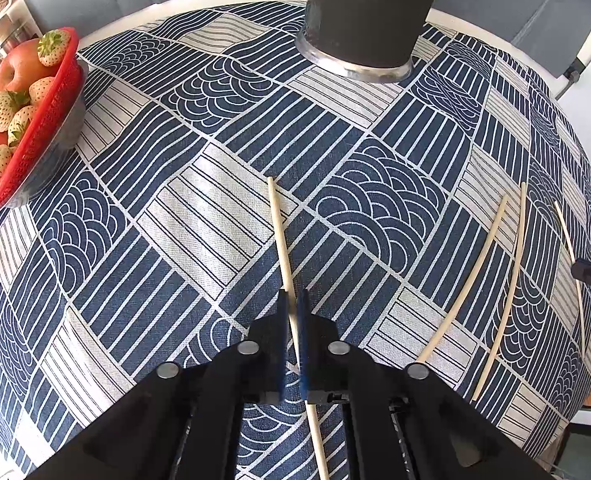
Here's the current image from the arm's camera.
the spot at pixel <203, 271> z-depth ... 13.2 centimetres
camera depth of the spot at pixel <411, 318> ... 13.1 centimetres
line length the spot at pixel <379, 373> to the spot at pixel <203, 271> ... 10.2 centimetres
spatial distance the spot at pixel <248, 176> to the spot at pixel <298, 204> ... 3.5 centimetres
